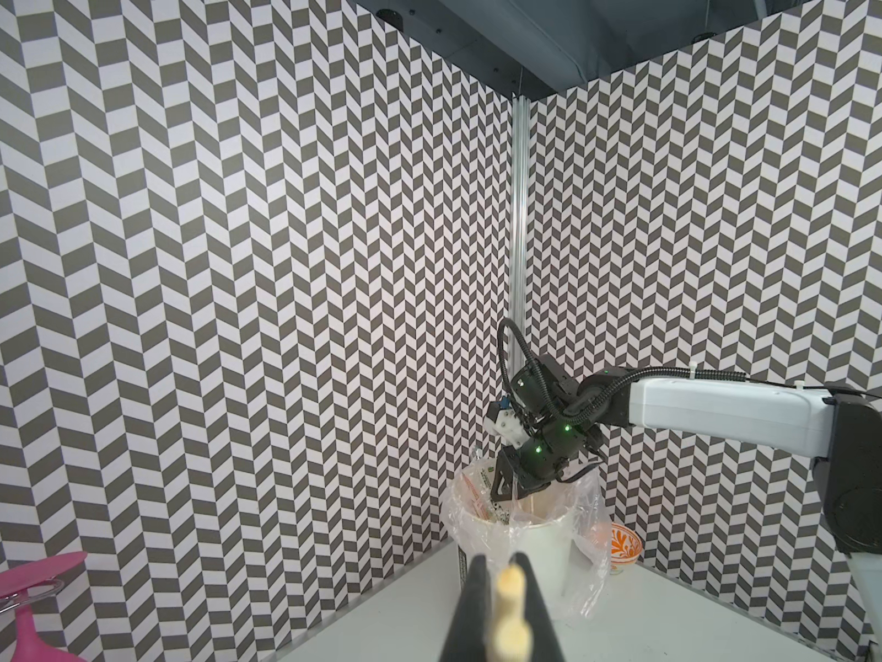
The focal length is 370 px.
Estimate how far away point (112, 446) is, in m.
0.42
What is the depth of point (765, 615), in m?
0.65
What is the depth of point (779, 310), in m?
0.59
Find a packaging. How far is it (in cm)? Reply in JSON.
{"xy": [553, 525], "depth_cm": 47.3}
